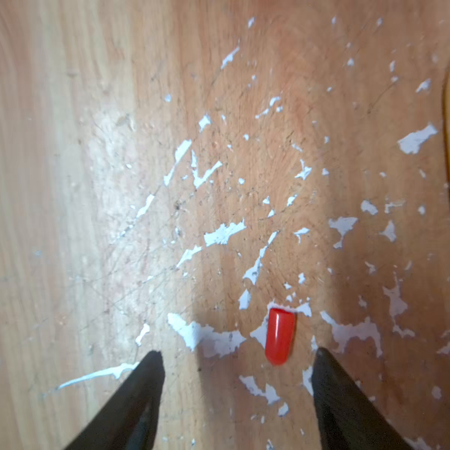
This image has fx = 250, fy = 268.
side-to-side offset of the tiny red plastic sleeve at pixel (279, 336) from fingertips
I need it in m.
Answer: 0.020 m to the right
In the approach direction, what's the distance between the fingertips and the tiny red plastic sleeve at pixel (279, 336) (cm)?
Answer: 2.5 cm
